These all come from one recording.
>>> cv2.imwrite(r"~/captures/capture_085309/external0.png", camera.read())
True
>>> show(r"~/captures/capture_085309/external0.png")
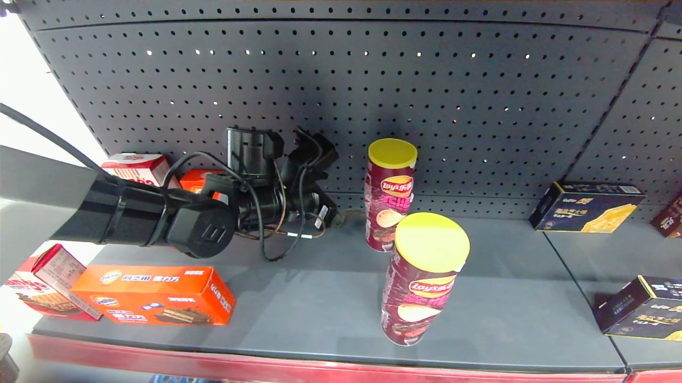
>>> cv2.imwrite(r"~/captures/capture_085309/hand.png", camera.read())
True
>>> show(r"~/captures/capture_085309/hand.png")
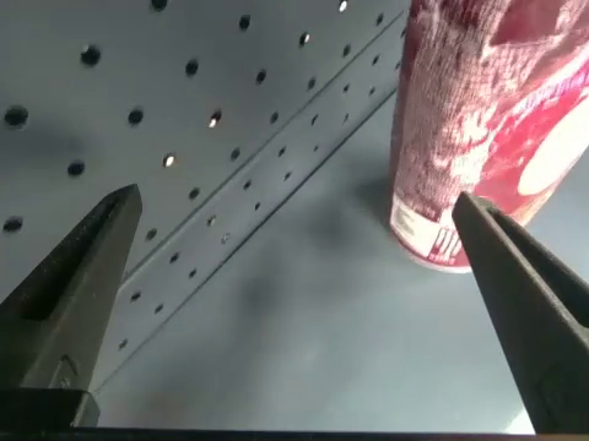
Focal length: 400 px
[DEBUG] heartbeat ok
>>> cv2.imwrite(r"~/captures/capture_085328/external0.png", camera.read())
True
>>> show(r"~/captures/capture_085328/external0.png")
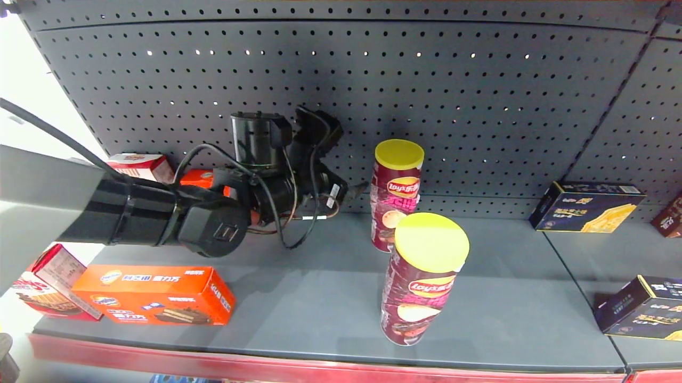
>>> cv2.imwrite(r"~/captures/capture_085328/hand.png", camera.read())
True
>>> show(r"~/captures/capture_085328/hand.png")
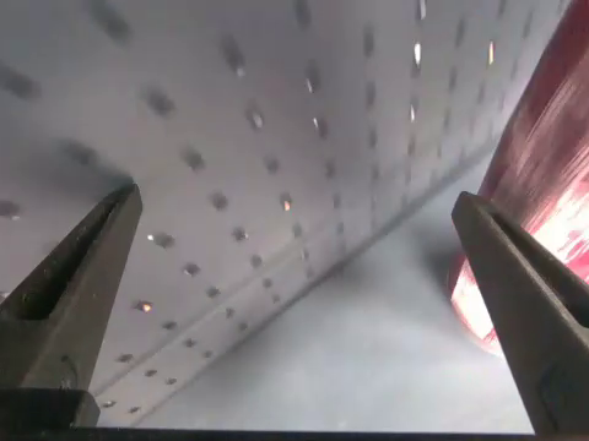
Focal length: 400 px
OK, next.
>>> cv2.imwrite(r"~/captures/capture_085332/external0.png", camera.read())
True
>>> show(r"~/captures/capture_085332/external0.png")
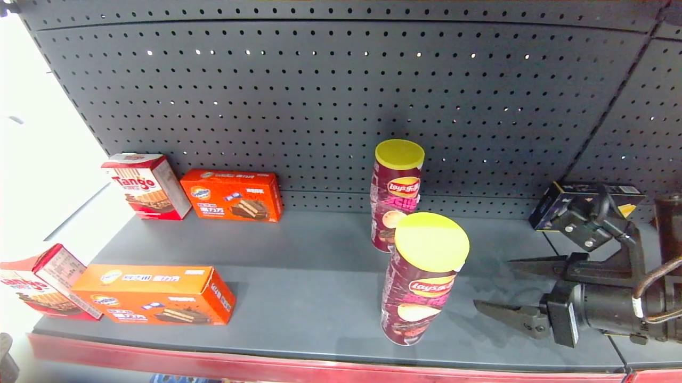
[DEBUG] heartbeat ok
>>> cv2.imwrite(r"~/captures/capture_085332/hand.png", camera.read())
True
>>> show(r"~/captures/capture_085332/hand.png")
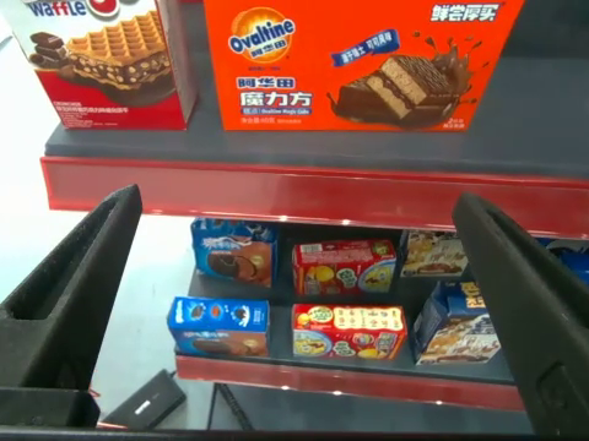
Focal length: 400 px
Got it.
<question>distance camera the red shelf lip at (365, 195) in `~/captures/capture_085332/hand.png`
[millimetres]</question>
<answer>247</answer>
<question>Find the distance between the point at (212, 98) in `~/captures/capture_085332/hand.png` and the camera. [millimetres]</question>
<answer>279</answer>
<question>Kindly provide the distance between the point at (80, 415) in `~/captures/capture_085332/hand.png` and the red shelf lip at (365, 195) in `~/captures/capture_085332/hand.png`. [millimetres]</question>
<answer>206</answer>
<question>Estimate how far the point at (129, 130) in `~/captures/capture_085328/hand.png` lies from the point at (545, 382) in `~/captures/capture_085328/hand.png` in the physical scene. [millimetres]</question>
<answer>116</answer>
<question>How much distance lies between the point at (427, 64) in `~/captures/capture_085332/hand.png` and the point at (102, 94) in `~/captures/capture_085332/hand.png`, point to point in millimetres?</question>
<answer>190</answer>
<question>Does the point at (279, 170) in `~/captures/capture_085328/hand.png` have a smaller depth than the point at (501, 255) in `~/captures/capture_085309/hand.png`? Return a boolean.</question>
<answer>false</answer>
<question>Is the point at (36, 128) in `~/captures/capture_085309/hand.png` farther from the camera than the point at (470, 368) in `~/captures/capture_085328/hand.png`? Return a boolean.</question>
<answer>false</answer>
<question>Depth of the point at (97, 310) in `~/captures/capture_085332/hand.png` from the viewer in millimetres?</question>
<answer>95</answer>
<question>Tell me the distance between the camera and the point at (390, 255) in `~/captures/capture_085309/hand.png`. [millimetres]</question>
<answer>213</answer>
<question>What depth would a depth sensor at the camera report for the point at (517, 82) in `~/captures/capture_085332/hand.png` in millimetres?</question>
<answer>296</answer>
